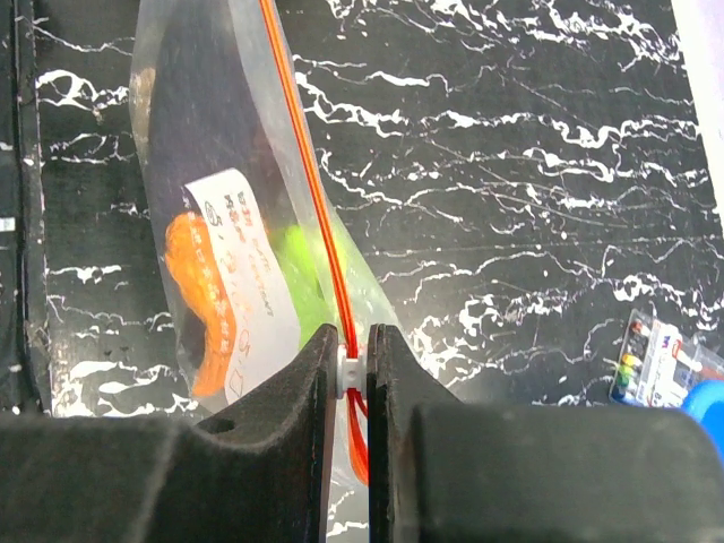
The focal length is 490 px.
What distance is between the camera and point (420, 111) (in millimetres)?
451

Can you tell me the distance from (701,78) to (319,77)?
508 mm

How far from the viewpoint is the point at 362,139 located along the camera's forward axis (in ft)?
1.396

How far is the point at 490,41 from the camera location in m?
0.496

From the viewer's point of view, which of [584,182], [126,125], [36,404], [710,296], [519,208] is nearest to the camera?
[36,404]

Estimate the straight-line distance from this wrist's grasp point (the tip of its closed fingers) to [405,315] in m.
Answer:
0.264

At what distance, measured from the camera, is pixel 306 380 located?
0.312 ft

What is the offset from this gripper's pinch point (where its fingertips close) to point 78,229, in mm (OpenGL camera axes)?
(-190, 47, -190)

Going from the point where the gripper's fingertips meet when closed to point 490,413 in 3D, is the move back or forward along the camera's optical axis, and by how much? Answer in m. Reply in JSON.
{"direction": "back", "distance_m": 0.117}

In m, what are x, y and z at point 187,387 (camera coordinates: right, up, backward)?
(-0.121, -0.080, -0.344)

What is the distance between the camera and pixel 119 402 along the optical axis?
1.078 feet

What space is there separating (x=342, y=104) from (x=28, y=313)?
0.281 m

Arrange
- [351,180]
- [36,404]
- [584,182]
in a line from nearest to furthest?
[36,404]
[351,180]
[584,182]

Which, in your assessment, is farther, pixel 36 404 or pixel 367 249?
pixel 367 249

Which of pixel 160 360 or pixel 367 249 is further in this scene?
pixel 367 249

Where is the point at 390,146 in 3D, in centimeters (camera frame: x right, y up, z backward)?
(2.6, 11.0, -43.4)

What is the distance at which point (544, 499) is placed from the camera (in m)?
0.029

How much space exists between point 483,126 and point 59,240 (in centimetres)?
37.0

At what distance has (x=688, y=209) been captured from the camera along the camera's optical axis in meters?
0.557

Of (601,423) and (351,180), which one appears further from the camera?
(351,180)

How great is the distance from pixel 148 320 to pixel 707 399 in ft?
1.327

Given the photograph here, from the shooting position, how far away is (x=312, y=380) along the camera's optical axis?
0.096m

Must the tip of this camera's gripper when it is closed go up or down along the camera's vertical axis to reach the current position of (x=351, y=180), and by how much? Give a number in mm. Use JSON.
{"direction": "up", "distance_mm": 95}

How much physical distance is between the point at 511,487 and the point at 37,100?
41.3cm

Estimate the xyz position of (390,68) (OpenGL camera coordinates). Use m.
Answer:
(0.027, 0.185, -0.448)

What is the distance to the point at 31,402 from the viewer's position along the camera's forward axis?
315mm

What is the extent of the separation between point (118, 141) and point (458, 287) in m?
0.291
